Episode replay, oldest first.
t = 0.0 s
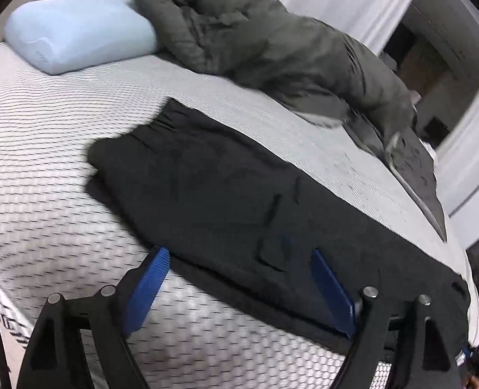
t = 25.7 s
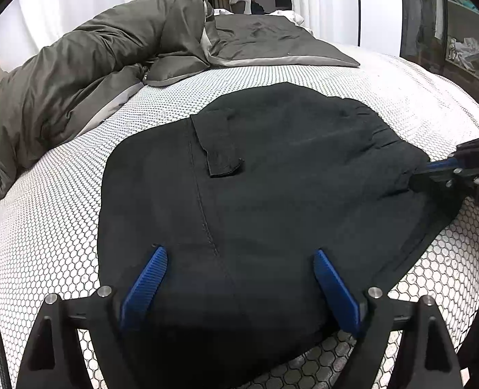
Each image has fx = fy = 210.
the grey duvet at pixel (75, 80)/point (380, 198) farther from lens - The grey duvet at pixel (75, 80).
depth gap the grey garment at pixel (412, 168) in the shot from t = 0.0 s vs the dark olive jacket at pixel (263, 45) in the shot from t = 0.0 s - 23.8 cm.
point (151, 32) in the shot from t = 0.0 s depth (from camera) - 41.9 cm.
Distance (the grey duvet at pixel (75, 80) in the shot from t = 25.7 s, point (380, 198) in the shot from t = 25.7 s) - 72.9 cm.
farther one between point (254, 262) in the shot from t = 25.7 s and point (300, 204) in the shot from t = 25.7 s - Point (300, 204) in the shot from t = 25.7 s.
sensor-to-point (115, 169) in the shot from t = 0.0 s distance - 18.9 cm.
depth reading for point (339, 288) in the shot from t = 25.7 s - 7.6 cm.
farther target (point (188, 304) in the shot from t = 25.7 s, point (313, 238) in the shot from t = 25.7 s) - Point (313, 238) in the shot from t = 25.7 s.
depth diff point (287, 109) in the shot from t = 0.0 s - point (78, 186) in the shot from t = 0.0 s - 44.6 cm.
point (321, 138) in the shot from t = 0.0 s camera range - 56.7 cm.
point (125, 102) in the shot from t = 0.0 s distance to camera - 29.3 cm.
